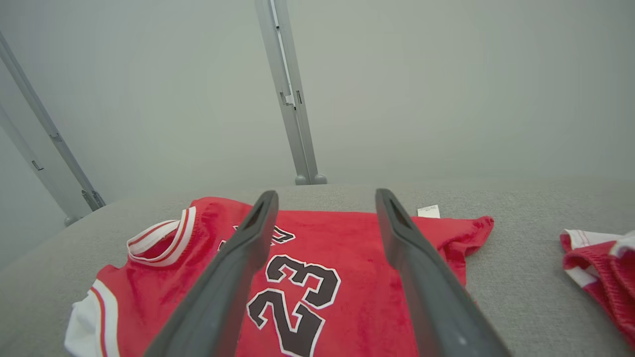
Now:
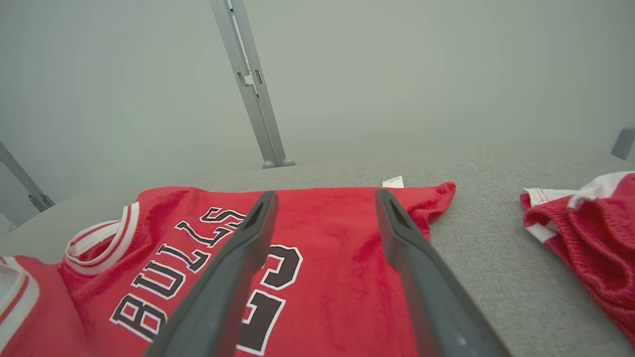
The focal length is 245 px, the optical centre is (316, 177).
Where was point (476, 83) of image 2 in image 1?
[517, 110]
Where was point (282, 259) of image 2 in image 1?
[321, 279]
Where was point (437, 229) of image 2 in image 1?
[473, 264]
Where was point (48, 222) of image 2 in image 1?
[105, 220]
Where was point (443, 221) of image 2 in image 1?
[479, 256]
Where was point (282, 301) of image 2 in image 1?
[322, 320]
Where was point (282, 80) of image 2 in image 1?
[320, 100]
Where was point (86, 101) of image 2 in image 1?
[140, 111]
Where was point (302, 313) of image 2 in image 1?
[340, 333]
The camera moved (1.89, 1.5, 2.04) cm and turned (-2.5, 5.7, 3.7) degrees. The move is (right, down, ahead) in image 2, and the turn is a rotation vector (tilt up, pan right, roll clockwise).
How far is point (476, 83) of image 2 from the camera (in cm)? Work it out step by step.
Match in image 1: (517, 110)
Lens distortion: small
Without the rotation = (517, 110) rotated by (2.5, -5.7, -3.7) degrees = (477, 92)
Parallax in y = 92 - 83 = 9 px, too small to triangulate
Depth by eye ~ 59.2 cm
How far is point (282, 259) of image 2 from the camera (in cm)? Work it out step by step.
Match in image 1: (321, 279)
Lens distortion: small
Without the rotation = (321, 279) rotated by (2.5, -5.7, -3.7) degrees = (303, 267)
Parallax in x = 303 - 282 = 21 px
Pixels from centre = 303 - 316 = -13 px
Depth = (focal length * move right - pixels from centre * move ahead) / parallax = (245 * 1.89 - (-13) * 2.04) / 21 = (463.05 - (-26.52)) / 21 = 489.57 / 21 = 23.3 cm
